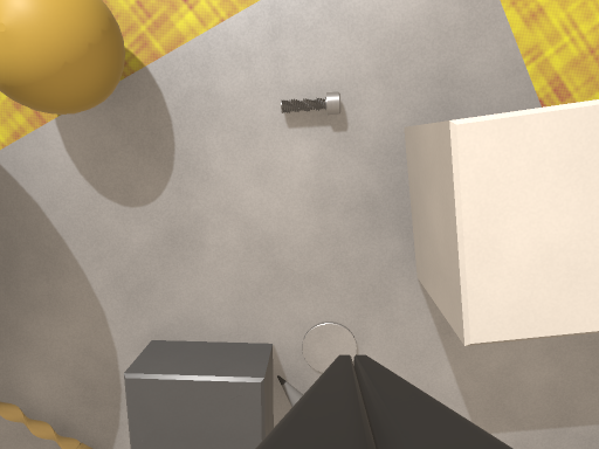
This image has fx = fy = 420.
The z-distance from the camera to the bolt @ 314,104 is 147mm.
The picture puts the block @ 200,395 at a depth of 148mm.
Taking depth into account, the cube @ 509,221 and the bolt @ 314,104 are 78mm apart.
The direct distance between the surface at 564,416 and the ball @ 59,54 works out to 225mm.
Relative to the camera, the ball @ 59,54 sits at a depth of 117mm.
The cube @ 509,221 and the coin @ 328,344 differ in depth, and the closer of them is the cube.
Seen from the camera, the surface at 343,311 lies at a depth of 168mm.
